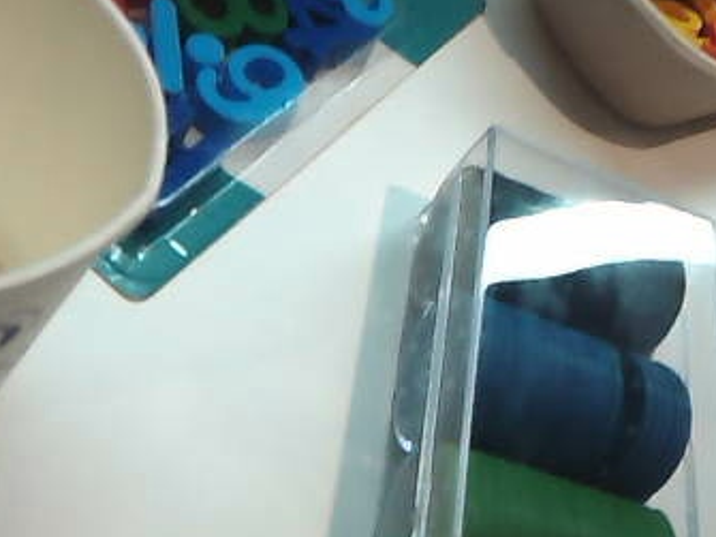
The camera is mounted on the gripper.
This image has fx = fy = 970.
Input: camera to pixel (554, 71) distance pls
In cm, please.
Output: 33.9 centimeters.
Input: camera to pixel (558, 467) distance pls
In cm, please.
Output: 22.0 centimeters.
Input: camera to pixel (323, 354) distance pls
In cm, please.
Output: 24.6 centimeters.
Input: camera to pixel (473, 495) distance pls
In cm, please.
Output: 19.8 centimeters.
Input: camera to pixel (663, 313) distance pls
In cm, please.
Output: 24.5 centimeters.
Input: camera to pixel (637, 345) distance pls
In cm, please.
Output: 24.0 centimeters.
